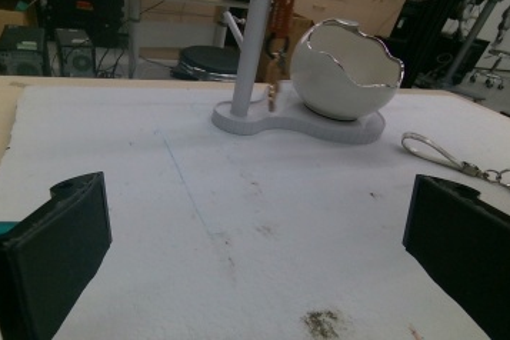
Question: The egg-shaped white bowl: how wide (cm)? Leave out the unit.
Answer: 12.4

Question: Give me the range from the camera to the egg-shaped white bowl. I need it in cm. Leave out the unit.
Answer: 42.1

